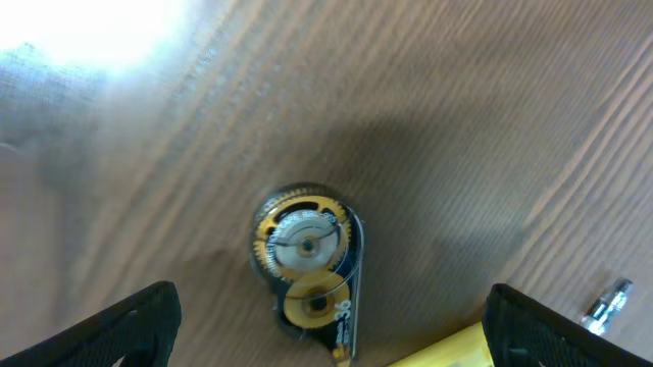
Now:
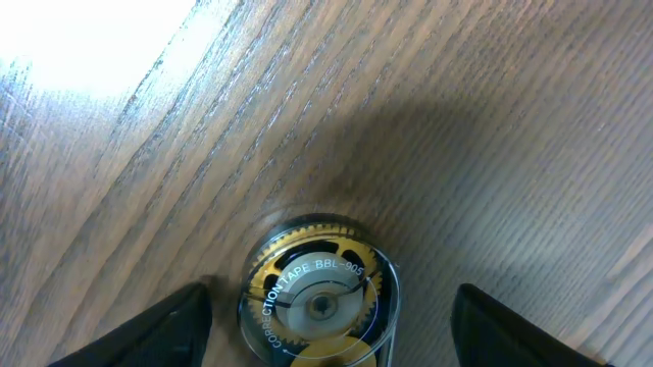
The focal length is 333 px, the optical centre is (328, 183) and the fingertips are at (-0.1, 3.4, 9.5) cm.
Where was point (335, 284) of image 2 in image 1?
[317, 229]
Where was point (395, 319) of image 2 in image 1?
[361, 259]
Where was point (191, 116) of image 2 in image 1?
[211, 114]
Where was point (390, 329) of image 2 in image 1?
[358, 267]
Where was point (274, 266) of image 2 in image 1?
[273, 220]
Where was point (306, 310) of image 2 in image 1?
[297, 249]
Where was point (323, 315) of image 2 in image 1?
[309, 253]
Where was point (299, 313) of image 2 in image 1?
[292, 251]
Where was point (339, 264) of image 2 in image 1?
[319, 214]
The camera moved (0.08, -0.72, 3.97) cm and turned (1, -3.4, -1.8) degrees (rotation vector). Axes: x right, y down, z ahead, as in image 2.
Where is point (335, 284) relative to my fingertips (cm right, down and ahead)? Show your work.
Match in image 1: (317, 229)
Lens distortion: small
Without the rotation = (317, 229) rotated by (-1, 3.4, 1.8) degrees = (335, 235)
Disparity in y = 235 - 284 = -49 px
Pixels from centre = 235 - 183 = 52 px
Depth = (focal length * move down - pixels from centre * move ahead) / disparity = (333 * (-0.72) - 52 * 3.97) / (-49) = (-239.76 - 206.44) / (-49) = -446.2 / (-49) = 9.1 cm
Right of the camera = (x - centre x) * depth / focal length = (335 - 328) * 9.1 / 333 = 0.2 cm
Down from the camera = (y - centre y) * depth / focal length = (284 - 183) * 9.1 / 333 = 2.8 cm
Offset = (right, down, depth) - fingertips = (0.2, 2.8, 9.1) - (-0.1, 3.4, 9.5) = (0.3, -0.6, -0.4) cm
Is that point where the fingertips would close? yes
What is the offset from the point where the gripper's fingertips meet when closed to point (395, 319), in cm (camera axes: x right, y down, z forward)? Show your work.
Match in image 1: (361, 259)
Lens distortion: small
Without the rotation = (361, 259) rotated by (-1, 3.4, 1.8) degrees = (379, 267)
Disparity in y = 267 - 319 = -52 px
Pixels from centre = 267 - 183 = 84 px
Depth = (focal length * move down - pixels from centre * move ahead) / disparity = (333 * (-0.72) - 84 * 3.97) / (-52) = (-239.76 - 333.48) / (-52) = -573.24 / (-52) = 11.0 cm
Right of the camera = (x - centre x) * depth / focal length = (395 - 328) * 11.0 / 333 = 2.2 cm
Down from the camera = (y - centre y) * depth / focal length = (319 - 183) * 11.0 / 333 = 4.5 cm
Offset = (right, down, depth) - fingertips = (2.2, 4.5, 11.0) - (-0.1, 3.4, 9.5) = (2.3, 1.1, 1.5) cm
Is that point where the fingertips would close? maybe
